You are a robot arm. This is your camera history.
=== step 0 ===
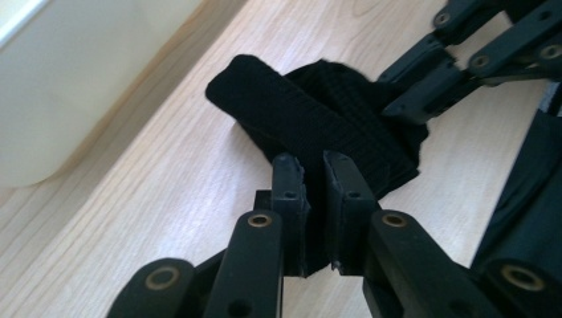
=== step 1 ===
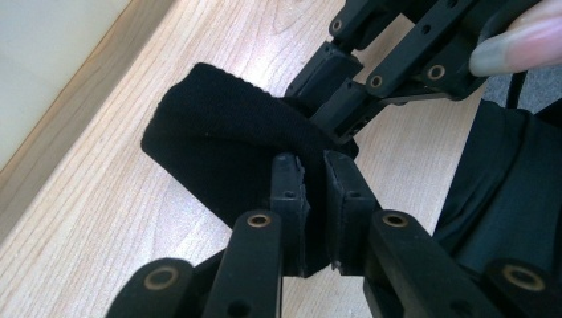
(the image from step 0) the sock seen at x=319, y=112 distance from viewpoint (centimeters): 10.1
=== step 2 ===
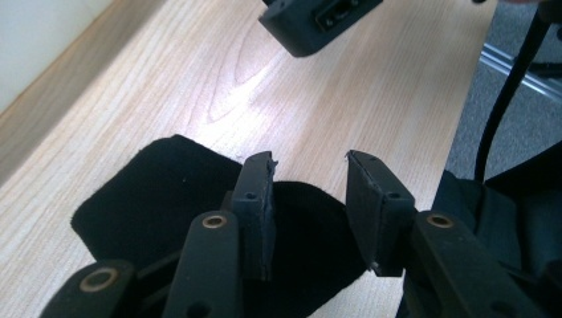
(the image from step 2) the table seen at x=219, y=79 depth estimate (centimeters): 16.9
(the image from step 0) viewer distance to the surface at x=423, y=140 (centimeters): 16.8
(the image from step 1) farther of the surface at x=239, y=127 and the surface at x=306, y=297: surface at x=306, y=297
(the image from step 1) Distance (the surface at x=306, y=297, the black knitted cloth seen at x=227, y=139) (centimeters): 10.3
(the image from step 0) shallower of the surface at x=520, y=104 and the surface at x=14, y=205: surface at x=14, y=205
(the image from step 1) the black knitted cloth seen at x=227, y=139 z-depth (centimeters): 9.1
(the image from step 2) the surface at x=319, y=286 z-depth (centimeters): 11.8
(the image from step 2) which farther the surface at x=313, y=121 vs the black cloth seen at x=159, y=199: surface at x=313, y=121
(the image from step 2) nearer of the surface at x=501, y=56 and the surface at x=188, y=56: surface at x=188, y=56
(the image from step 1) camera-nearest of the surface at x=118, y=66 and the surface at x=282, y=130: surface at x=282, y=130
